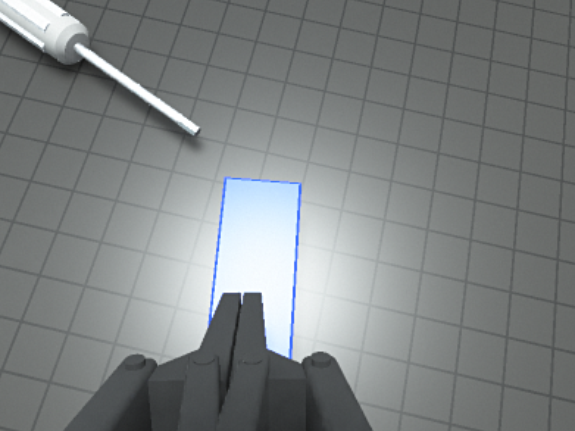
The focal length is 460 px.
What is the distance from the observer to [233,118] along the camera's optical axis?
23.1cm

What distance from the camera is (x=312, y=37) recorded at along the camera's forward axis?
0.250 meters

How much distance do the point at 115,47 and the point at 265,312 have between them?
0.534 feet

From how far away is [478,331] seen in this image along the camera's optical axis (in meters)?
0.200

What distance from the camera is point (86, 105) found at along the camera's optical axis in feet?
0.752

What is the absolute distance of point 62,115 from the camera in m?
0.227

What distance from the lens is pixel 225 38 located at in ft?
0.810

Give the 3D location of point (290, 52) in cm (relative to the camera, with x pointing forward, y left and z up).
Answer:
(24.6, -0.1, 8.5)

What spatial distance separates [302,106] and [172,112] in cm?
6.4

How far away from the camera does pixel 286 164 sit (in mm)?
224

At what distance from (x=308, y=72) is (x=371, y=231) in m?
0.090

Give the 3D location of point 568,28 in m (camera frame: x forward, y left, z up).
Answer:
(0.261, -0.154, 0.102)

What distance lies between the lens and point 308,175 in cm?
22.2
